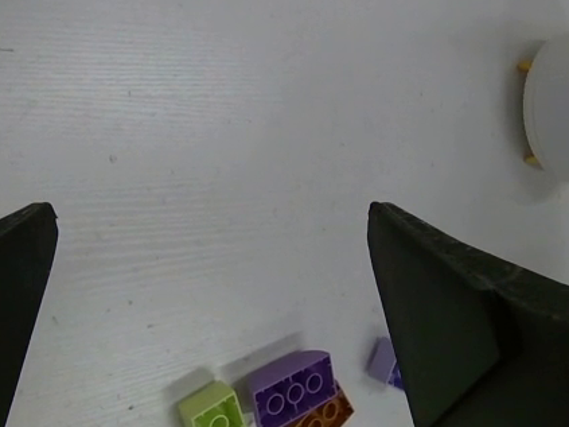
Query: I want to add a text label beside the purple lego located at x=297, y=381 on its side facing the gripper. Should it go to the right or left of the purple lego located at x=297, y=381?
Result: left
Query: Suppose a bug flipped the camera feed horizontally. Would the purple lego located at x=297, y=381 then show up to the right or left of the yellow-green lego located at x=211, y=412?
Result: left
